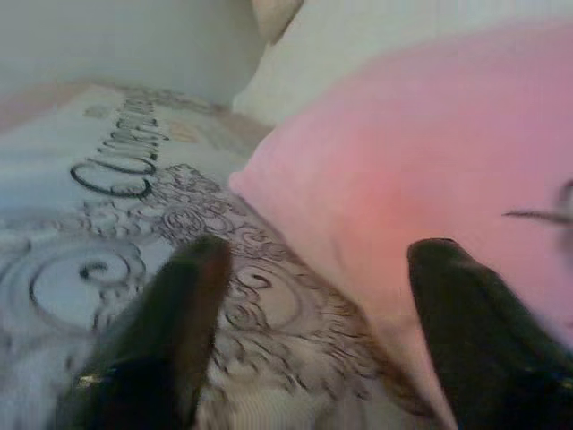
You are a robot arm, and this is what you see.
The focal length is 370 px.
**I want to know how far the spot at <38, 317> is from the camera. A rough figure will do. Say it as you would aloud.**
Fifteen centimetres.

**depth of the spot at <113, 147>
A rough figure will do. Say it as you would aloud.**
Forty centimetres.

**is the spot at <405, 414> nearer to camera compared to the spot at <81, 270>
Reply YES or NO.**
YES.

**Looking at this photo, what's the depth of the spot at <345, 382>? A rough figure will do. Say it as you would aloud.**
Sixteen centimetres.

